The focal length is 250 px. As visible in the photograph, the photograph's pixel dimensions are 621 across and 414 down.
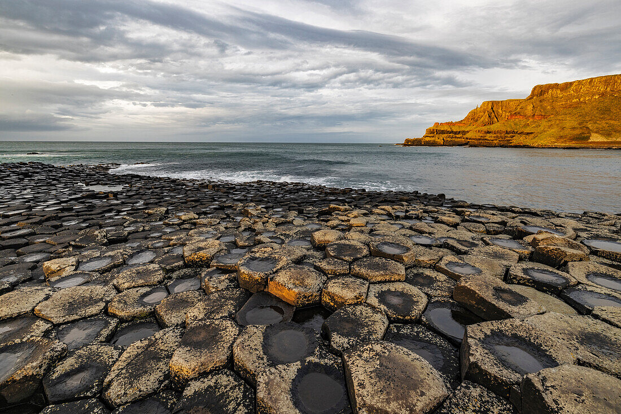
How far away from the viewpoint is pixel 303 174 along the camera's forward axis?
995 inches

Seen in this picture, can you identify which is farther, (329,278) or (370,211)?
(370,211)

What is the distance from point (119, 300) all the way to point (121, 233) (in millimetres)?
3430

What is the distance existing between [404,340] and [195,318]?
2255mm

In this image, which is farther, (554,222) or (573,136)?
(573,136)

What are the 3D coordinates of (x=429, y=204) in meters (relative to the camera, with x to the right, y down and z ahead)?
(4.79, -0.10, 9.91)

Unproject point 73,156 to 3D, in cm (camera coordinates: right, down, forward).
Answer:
(-4230, -903, 4409)

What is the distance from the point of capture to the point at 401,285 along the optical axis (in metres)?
3.34

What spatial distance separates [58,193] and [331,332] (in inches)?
599

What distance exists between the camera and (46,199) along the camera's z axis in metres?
9.99

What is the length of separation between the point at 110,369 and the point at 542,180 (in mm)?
24640

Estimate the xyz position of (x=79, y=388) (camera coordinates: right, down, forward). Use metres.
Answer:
(-1.92, 1.52, 2.05)

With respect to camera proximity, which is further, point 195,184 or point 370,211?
point 195,184

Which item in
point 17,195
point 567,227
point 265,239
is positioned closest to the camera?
point 265,239

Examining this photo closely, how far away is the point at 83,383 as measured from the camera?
6.89ft

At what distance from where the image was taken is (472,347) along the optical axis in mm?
2139

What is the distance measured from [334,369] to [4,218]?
1054 centimetres

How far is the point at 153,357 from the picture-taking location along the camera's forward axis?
2.27 metres

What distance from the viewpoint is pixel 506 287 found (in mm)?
3188

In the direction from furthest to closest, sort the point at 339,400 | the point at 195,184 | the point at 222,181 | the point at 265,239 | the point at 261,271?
the point at 222,181, the point at 195,184, the point at 265,239, the point at 261,271, the point at 339,400

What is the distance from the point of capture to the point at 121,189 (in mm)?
13133

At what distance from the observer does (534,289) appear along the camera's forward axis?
3354mm

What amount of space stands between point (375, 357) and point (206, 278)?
8.20ft
